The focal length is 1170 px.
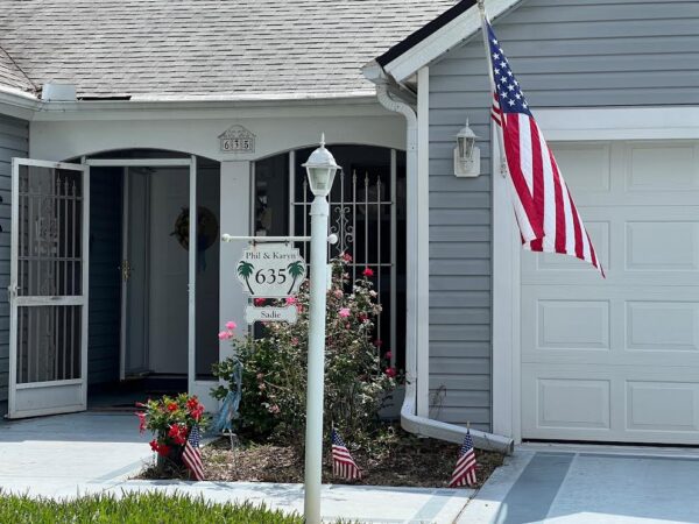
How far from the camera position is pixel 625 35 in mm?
8766

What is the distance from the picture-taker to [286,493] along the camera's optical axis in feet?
24.4

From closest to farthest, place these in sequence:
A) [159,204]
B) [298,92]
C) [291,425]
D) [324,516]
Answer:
[324,516] → [291,425] → [298,92] → [159,204]

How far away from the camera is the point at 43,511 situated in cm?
589

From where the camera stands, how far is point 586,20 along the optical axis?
881cm

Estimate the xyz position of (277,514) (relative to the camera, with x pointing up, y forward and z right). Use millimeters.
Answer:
(-1284, 5957, -365)

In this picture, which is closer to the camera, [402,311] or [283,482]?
[283,482]

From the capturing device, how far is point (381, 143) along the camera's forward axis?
10.5 meters

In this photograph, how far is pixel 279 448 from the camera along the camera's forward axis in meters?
8.88

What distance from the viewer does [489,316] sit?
8.94 meters

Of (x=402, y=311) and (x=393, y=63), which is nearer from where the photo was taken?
(x=393, y=63)

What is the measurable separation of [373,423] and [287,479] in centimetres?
143

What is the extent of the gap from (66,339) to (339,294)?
3.19 metres

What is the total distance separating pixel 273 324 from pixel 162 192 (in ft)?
15.2

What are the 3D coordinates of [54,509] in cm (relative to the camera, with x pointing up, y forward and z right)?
(-127, 602, -152)

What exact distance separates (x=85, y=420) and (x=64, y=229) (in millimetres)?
1786

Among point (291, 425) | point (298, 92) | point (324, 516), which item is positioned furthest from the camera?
point (298, 92)

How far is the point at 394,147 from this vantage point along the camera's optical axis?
10.5 metres

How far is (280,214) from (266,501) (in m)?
4.37

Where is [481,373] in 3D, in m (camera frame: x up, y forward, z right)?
(-0.85, 8.95, 1.01)

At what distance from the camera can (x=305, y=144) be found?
420 inches

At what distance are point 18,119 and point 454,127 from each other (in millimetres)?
4326

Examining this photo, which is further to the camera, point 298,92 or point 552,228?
point 298,92
